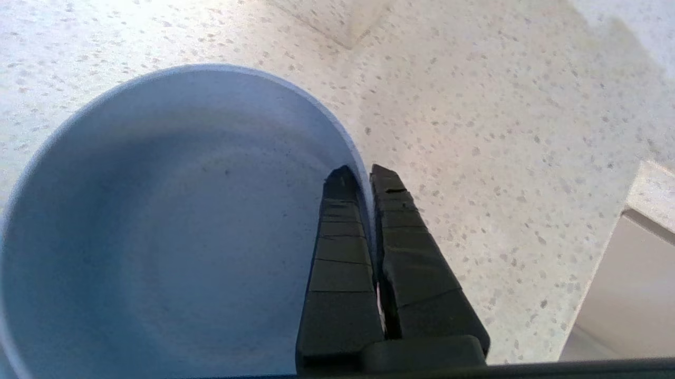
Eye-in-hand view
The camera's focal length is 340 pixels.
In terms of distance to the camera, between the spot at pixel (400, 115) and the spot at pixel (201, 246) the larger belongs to the spot at pixel (400, 115).
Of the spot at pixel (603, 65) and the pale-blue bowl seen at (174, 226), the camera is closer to the pale-blue bowl seen at (174, 226).
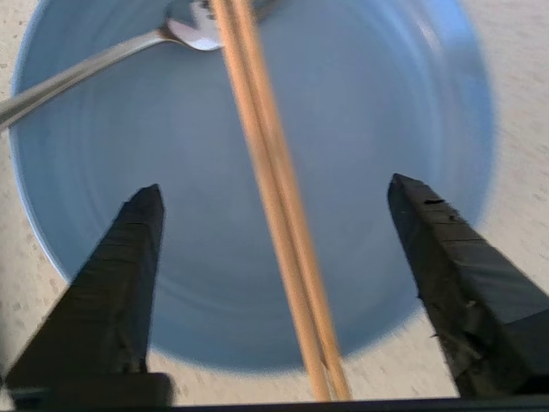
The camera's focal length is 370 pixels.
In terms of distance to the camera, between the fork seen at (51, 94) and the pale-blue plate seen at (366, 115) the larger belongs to the pale-blue plate.
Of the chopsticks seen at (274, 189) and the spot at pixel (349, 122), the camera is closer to the chopsticks seen at (274, 189).
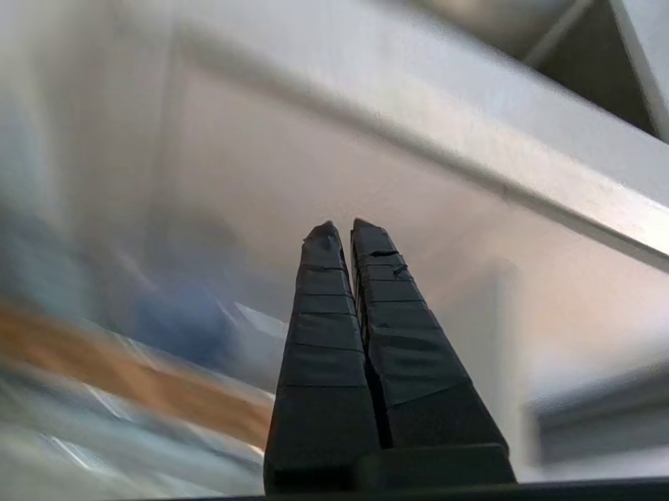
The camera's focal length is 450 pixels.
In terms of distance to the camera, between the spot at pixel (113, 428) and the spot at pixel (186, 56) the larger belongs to the spot at pixel (113, 428).
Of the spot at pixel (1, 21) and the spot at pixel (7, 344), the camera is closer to the spot at pixel (1, 21).
